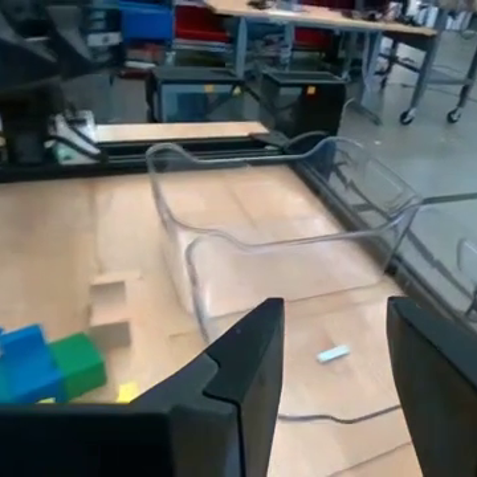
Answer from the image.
Operator: Please give the horizontal and the vertical move that line up the jaws with the long green block located at [78, 358].
Robot: 17.2 cm to the left and 14.0 cm down, roughly.
Operator: How much further along its pointing direction must the tool tip go to reach the level of the long green block located at [78, 358]?
Robot: Estimated 17.4 cm.
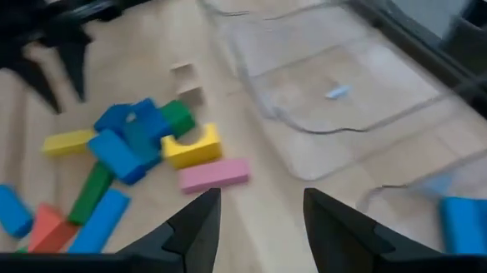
Operator: Please give the horizontal and the vertical move that line up the jaws with the blue block located at [6, 205].
Robot: 27.7 cm to the left and 11.1 cm down, roughly.
Operator: How much further along its pointing direction must the tool tip go to reach the level of the small pink rectangular block located at [219, 174]?
Robot: Estimated 17.1 cm.
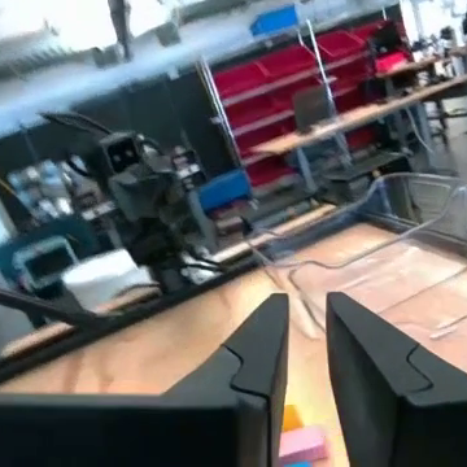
Operator: How much further along its pointing direction must the tool tip go to reach the level of the pink rectangular block?
Robot: Estimated 16.2 cm.
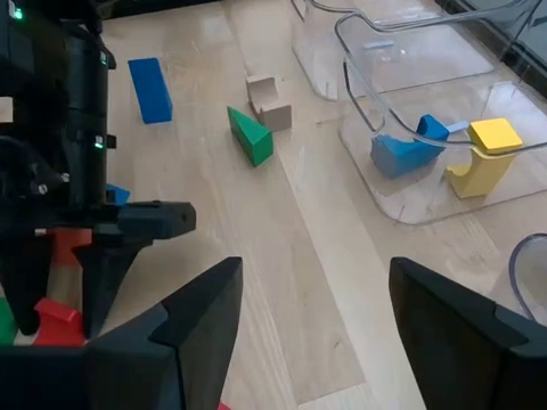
Operator: How much further along its pointing direction must the tool tip go to reach the level of the yellow block located at [475, 178]?
Robot: Estimated 19.9 cm.
